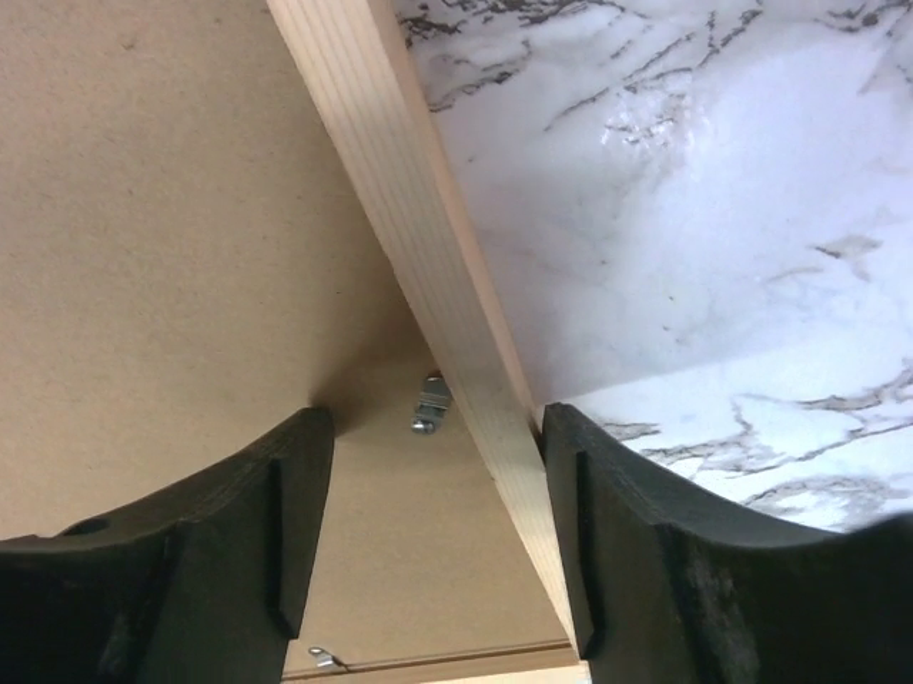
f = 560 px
Quick one: fingertip distance to the small metal clip at (435, 398)? 0.006 metres.
